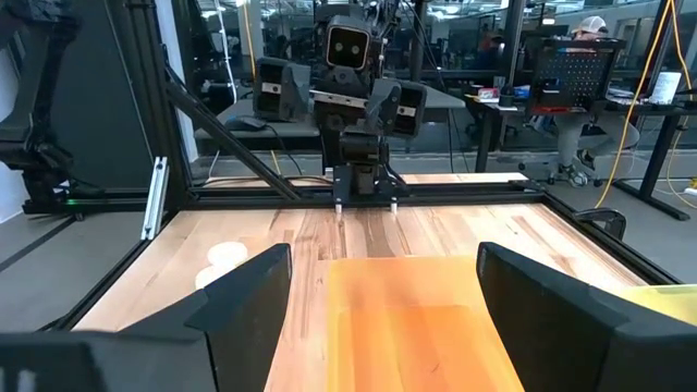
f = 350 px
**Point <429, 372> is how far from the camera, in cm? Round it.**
34 cm

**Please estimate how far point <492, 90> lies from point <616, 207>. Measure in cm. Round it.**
132 cm

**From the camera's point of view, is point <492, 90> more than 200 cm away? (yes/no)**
yes

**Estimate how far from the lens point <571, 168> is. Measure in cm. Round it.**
295 cm

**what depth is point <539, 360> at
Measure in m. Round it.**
0.08 m

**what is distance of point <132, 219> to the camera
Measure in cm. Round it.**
68 cm

